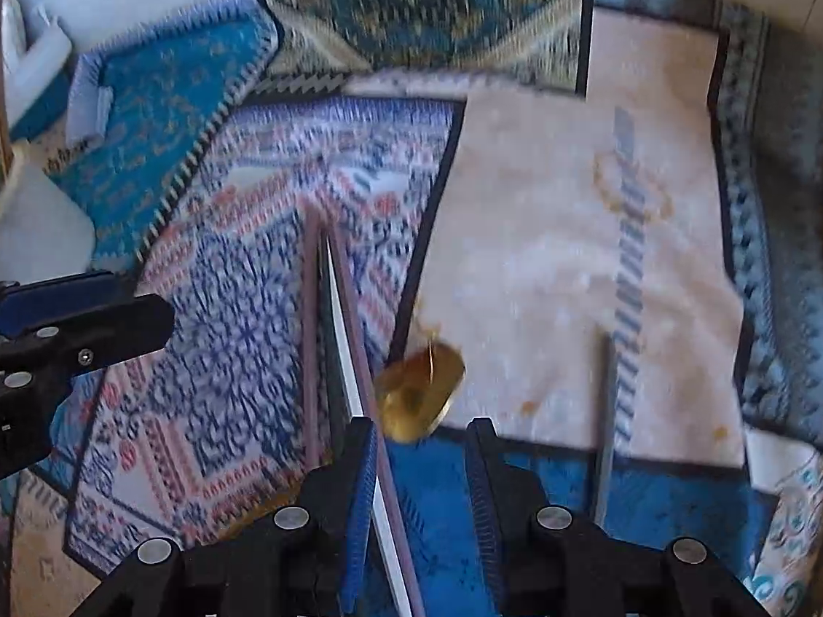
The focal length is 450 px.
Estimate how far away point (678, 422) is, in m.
0.173
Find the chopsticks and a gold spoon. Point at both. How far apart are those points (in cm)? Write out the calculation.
Chopsticks: at (349, 366), depth ≈ 20.0 cm
Gold spoon: at (422, 388), depth ≈ 18.5 cm
Gap in the image plane ≈ 3.3 cm
Depth gap = 20.0 - 18.5 = 1.5 cm
Total distance = √(gap in the image plane² + depth gap²) = √(3.3² + 1.5²) = 3.6 cm
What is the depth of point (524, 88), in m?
0.256
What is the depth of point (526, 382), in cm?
19.2
